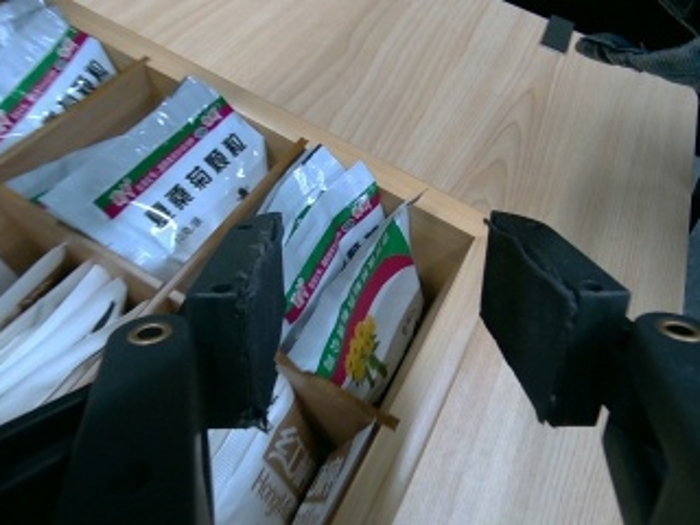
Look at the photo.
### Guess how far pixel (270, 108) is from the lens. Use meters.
around 0.171 m

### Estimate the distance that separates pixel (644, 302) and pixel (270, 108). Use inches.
around 8.4 in

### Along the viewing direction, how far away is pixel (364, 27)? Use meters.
around 0.334 m

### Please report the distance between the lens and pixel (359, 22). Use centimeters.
around 33.6 cm

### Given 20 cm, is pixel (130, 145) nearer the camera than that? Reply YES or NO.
YES

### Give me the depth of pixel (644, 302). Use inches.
around 9.7 in

